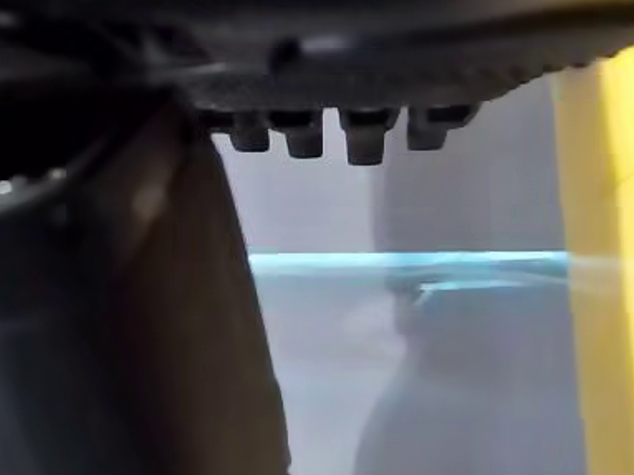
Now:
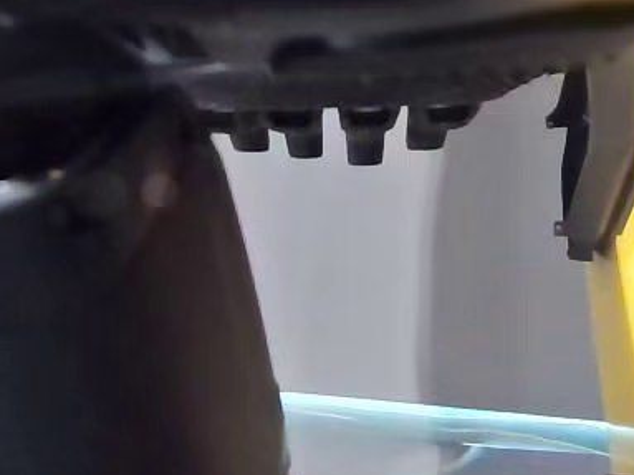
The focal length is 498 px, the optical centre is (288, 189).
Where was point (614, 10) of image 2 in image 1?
on the gripper
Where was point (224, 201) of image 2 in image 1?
on the gripper
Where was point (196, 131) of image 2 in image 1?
on the gripper
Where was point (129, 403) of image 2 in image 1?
on the gripper
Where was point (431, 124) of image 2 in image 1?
on the gripper
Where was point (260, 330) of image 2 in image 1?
on the gripper
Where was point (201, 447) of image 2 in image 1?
on the gripper
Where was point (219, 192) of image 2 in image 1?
on the gripper
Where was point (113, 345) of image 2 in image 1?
on the gripper
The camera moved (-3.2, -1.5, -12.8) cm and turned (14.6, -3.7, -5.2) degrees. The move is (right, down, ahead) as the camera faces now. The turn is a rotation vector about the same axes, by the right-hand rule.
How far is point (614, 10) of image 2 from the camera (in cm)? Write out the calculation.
Same point in image 1: it moves with the camera, so can't triangulate
Estimated depth ≈ 6.1 cm
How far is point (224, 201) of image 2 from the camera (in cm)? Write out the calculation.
Same point in image 1: it moves with the camera, so can't triangulate
Estimated depth ≈ 7.2 cm
